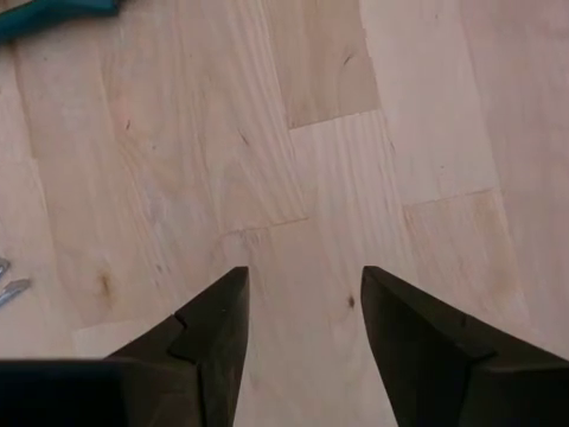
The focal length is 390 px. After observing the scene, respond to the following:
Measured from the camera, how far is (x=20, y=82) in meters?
0.210

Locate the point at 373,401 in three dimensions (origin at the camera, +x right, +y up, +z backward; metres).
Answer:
(0.044, -0.094, -0.192)

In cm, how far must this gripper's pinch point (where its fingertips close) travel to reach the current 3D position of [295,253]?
8.7

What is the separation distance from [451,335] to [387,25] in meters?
0.177

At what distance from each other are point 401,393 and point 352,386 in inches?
4.76

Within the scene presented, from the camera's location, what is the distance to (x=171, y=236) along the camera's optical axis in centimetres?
20.1

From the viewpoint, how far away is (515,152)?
0.192 m

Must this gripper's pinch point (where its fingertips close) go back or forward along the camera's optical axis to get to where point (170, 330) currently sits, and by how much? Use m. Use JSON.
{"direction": "back", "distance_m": 0.042}

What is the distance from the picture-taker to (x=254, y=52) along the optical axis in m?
0.202

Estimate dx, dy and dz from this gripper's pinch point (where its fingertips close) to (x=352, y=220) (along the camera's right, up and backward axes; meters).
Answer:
(0.029, 0.016, -0.086)

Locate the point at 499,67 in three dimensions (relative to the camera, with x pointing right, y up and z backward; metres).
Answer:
(0.106, 0.072, -0.193)

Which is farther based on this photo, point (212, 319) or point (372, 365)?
point (372, 365)

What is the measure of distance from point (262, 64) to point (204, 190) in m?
0.073

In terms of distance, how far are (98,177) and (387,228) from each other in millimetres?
156

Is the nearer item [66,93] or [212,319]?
[212,319]

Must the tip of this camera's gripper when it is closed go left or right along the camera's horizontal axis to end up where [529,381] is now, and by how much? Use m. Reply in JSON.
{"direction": "right", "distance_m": 0.025}

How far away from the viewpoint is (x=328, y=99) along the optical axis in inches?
7.80

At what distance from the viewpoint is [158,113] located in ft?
0.670

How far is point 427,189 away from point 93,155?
0.583 feet

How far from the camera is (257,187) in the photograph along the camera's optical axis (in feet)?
0.654

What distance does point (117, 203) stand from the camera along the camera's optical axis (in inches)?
8.03

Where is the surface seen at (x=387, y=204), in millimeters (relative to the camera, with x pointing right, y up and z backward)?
(51, 4, -195)

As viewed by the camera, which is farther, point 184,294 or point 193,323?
point 184,294

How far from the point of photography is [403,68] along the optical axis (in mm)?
196

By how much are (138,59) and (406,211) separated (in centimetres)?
16.4
